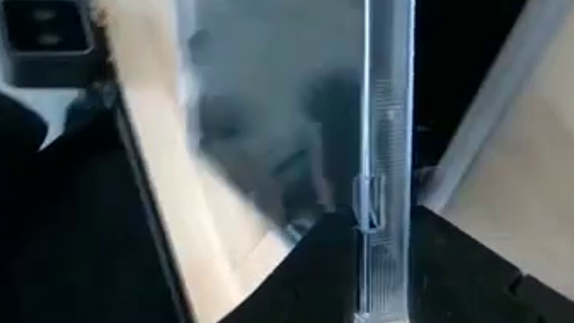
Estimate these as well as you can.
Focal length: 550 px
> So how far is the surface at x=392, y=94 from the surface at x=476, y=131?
3.7cm
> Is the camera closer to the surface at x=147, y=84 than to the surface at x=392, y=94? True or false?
False
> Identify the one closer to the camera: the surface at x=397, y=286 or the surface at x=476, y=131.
The surface at x=397, y=286
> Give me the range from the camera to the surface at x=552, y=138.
11.3cm
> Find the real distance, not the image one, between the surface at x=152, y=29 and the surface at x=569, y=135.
21.4cm
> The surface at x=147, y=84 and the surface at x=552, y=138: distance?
21.5cm
